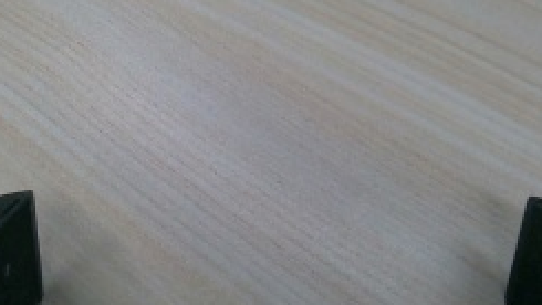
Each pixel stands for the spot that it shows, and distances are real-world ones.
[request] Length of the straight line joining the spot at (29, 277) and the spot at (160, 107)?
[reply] 53 mm
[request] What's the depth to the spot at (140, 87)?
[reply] 119 mm
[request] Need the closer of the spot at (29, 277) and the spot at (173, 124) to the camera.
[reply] the spot at (29, 277)
